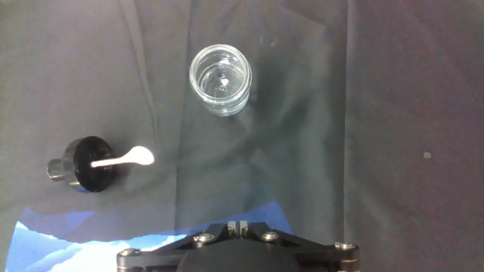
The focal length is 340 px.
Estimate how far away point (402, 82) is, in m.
0.43
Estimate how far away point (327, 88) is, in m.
0.43
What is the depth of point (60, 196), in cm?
41.9
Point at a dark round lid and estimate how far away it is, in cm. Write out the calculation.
Location: (93, 149)
Opposite edges: (91, 136), (94, 192)
Apparent size = sqrt((94 - 91)**2 + (192 - 136)**2) = 56 px
Actual size ~ 6.2 cm
Depth = focal length * actual size / apparent size = 340 * 6.2 / 56 = 37.6 cm
